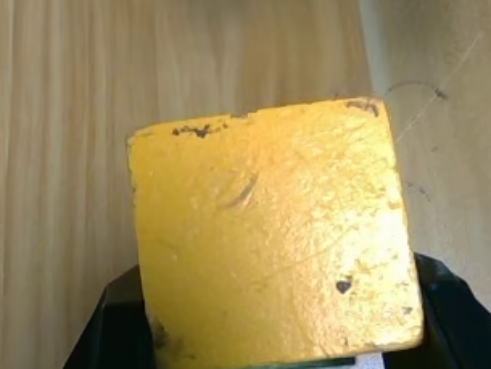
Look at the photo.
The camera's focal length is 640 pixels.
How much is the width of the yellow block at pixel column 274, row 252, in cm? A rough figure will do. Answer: Best guess: 4 centimeters.
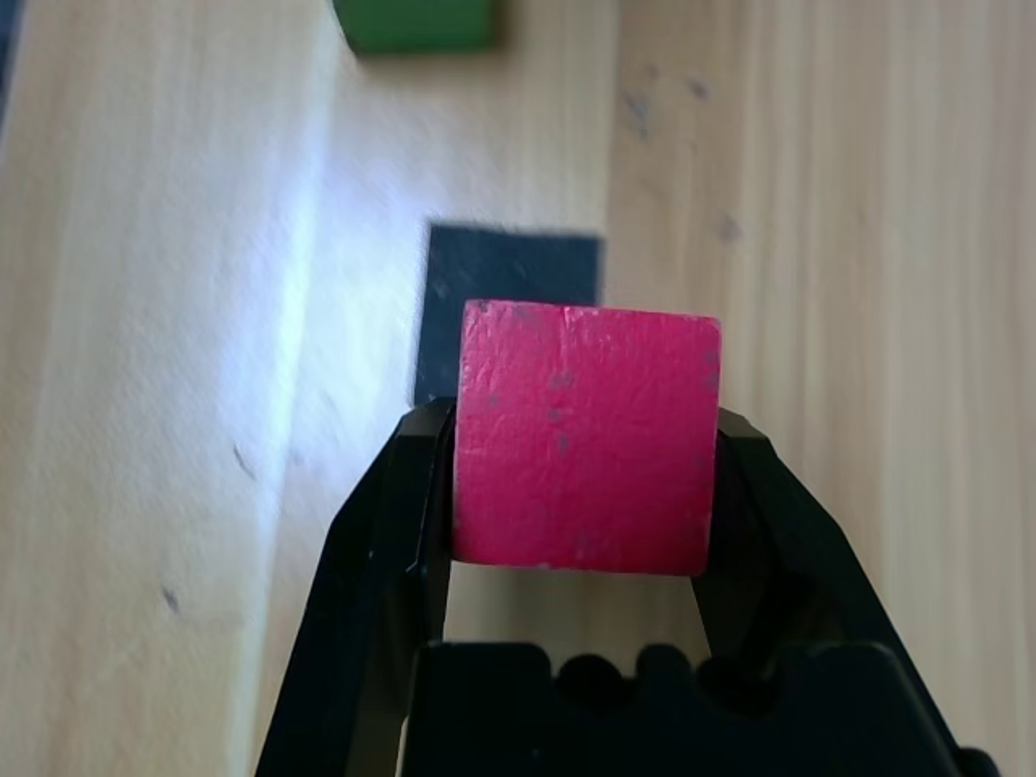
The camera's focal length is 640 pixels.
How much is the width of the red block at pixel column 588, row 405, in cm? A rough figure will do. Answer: Best guess: 4 centimeters.
